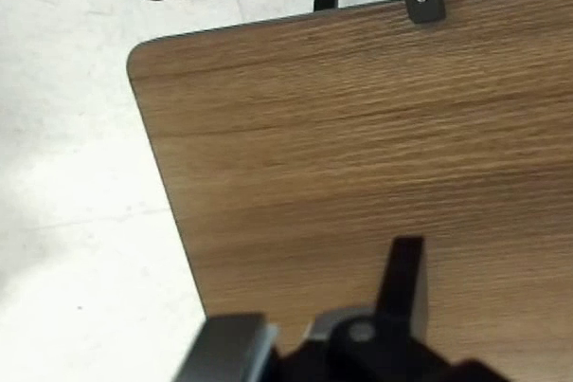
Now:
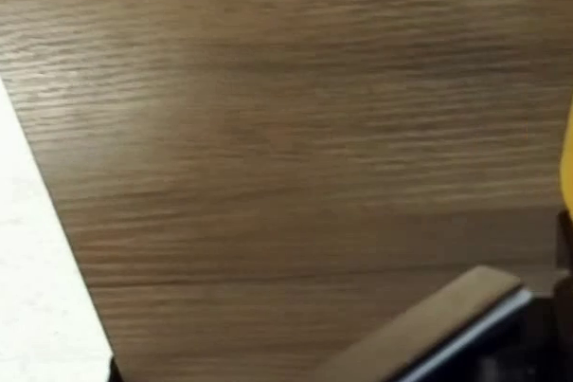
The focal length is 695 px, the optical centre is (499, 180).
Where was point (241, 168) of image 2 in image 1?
out of view
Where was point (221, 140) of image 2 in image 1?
out of view
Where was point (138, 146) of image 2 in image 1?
out of view
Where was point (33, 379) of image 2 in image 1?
out of view
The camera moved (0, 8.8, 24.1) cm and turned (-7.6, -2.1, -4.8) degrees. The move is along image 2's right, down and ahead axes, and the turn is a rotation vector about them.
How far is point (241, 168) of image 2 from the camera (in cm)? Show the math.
In image 1: out of view, so can't triangulate
Estimated depth ≈ 24.2 cm
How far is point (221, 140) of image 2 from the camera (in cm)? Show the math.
In image 1: out of view, so can't triangulate
Estimated depth ≈ 23.7 cm
